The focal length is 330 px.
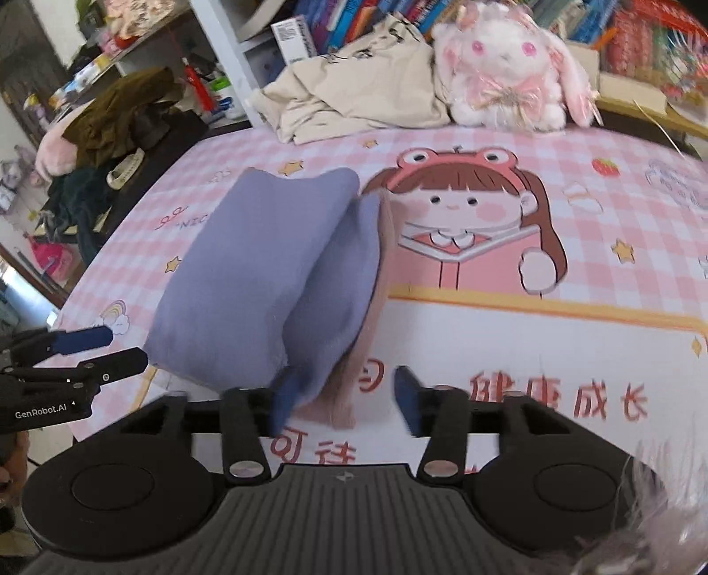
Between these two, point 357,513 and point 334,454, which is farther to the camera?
point 334,454

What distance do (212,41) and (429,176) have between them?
445mm

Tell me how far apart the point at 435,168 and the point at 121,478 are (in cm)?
36.4

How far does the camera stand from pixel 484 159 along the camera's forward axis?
321mm

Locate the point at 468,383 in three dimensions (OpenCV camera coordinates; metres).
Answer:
(0.081, 0.057, 0.195)

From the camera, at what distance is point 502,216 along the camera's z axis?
26.7 cm

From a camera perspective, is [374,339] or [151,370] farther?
[151,370]

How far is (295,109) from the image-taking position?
45.2 centimetres

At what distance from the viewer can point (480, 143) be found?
1.118 feet

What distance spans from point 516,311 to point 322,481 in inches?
8.07

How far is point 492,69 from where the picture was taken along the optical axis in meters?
0.285

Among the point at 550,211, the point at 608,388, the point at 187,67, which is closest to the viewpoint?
the point at 608,388

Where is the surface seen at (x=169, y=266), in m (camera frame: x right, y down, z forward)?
(-0.210, -0.034, 0.364)

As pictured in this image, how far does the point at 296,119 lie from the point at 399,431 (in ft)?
1.458

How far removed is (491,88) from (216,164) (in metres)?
0.438

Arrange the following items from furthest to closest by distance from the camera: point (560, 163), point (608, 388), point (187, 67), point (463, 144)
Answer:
point (187, 67) > point (463, 144) > point (560, 163) > point (608, 388)

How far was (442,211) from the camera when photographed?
0.290 m

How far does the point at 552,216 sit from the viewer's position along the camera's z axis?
0.823ft

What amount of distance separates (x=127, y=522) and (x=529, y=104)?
0.454 meters

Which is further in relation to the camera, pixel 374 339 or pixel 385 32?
pixel 385 32

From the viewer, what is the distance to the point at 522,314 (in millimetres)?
210

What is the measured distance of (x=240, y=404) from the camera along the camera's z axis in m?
0.082

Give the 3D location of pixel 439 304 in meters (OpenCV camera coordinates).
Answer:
(0.071, 0.008, 0.235)
